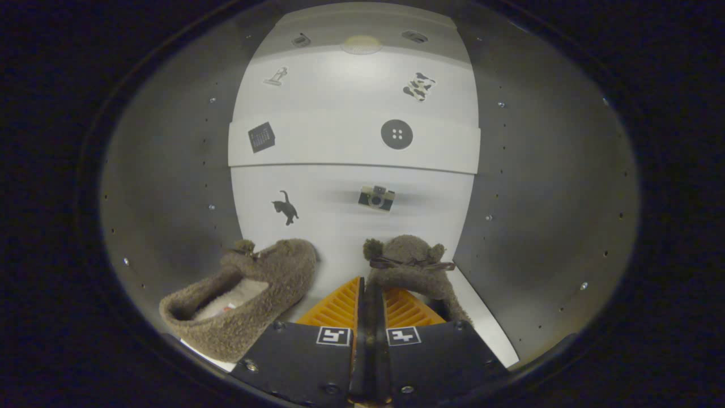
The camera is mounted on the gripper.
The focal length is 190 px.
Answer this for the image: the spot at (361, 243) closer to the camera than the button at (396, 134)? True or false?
False.

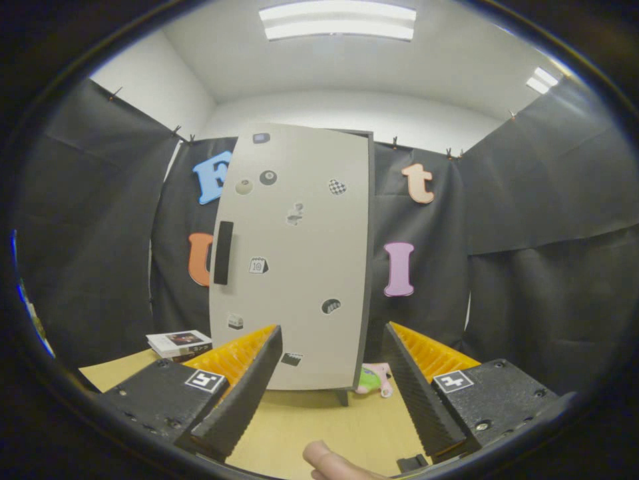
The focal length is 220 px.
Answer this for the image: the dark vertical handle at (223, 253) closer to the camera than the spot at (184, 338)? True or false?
True.

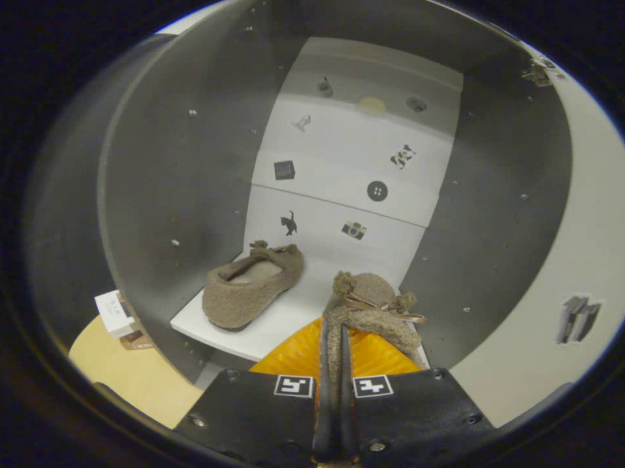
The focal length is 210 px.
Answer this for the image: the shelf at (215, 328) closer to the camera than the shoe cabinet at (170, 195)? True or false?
False.

